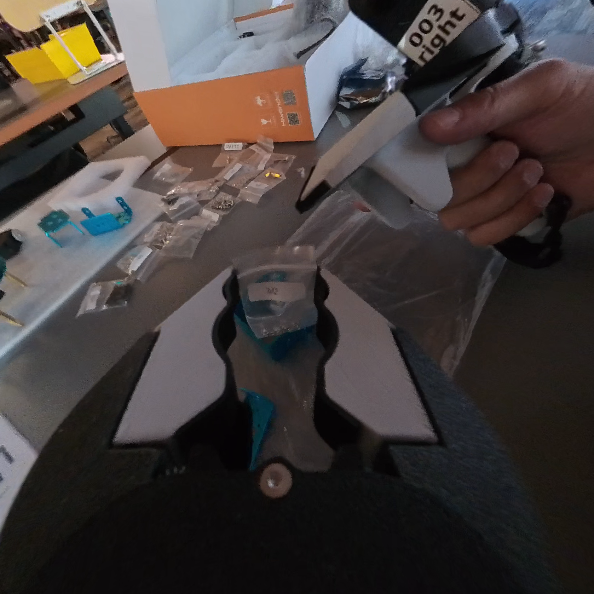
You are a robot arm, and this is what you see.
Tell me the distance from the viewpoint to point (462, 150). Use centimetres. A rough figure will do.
~17 cm.
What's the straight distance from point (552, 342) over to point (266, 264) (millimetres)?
~188 mm.
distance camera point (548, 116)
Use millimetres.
~158 mm.
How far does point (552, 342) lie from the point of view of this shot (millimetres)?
~189 mm.
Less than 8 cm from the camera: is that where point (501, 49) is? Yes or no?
No.
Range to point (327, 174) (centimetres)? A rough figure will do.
~13 cm.
